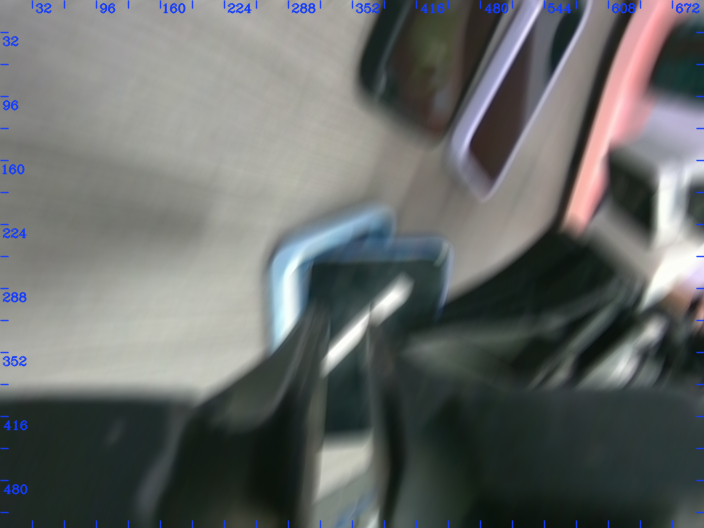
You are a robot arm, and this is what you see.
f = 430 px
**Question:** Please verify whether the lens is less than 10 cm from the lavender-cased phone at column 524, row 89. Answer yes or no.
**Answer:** No.

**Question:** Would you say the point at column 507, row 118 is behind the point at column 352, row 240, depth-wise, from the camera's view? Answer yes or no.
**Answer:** Yes.

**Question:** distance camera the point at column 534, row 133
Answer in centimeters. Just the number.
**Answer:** 36.1

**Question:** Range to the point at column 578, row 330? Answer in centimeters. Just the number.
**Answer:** 20.9

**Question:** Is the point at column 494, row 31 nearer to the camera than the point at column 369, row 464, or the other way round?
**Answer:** point at column 494, row 31

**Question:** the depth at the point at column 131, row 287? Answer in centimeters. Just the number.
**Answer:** 14.5

